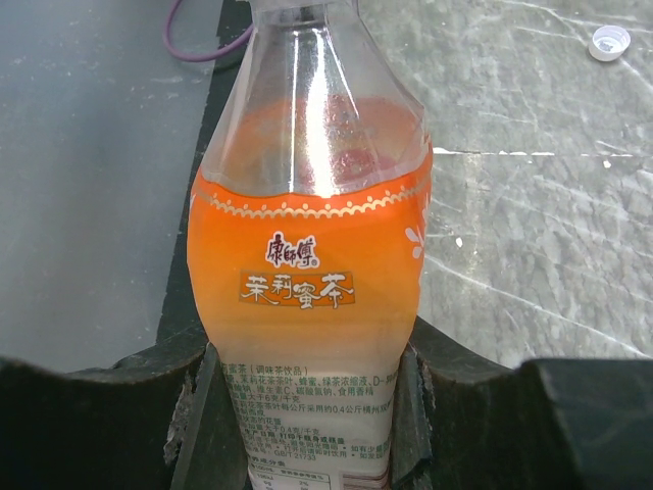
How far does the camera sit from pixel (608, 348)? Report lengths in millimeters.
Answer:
roughly 293 mm
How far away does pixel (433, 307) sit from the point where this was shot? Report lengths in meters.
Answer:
roughly 0.321 m
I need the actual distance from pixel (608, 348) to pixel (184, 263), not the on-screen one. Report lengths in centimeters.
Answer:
roughly 34.9 cm
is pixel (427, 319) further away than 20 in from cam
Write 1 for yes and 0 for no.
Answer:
0
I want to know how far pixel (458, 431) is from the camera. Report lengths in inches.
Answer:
roughly 2.1 in
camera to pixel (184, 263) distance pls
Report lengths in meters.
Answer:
roughly 0.360 m
